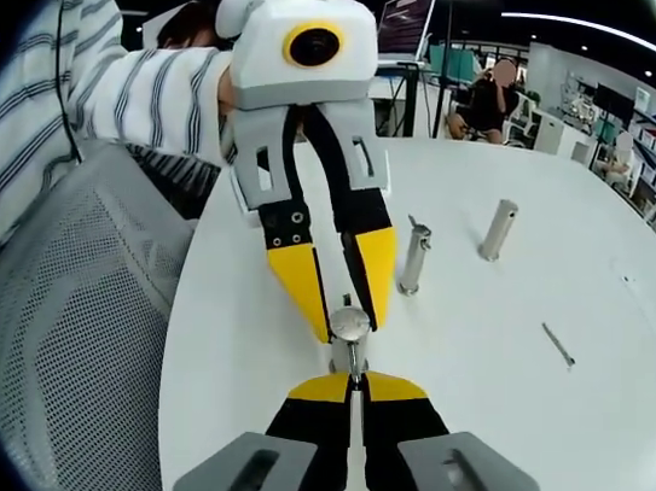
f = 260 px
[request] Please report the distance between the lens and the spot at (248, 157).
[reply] I'd estimate 0.12 meters.
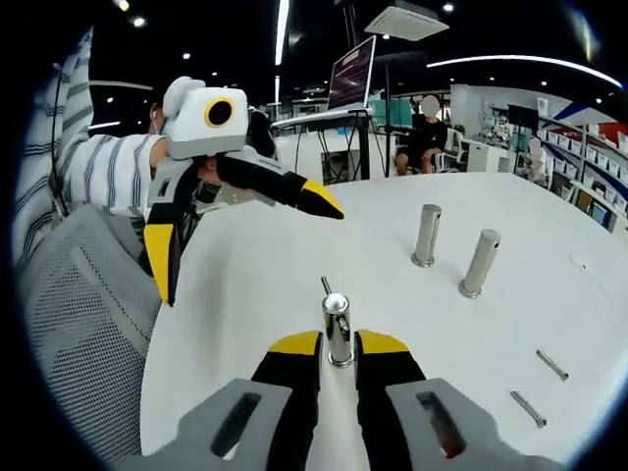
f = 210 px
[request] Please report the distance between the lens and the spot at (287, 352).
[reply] I'd estimate 0.08 meters.
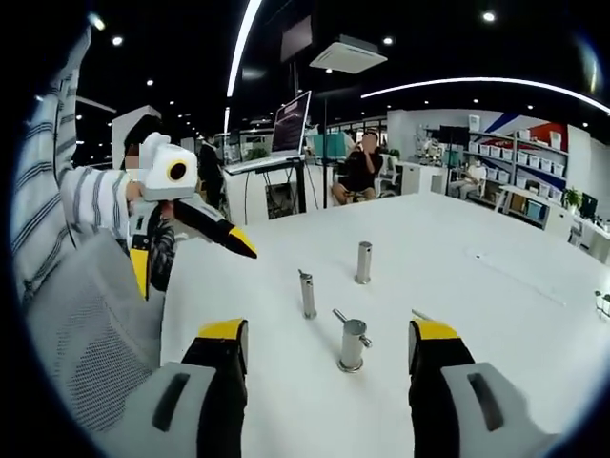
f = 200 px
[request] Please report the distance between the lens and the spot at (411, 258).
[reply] I'd estimate 0.37 meters.
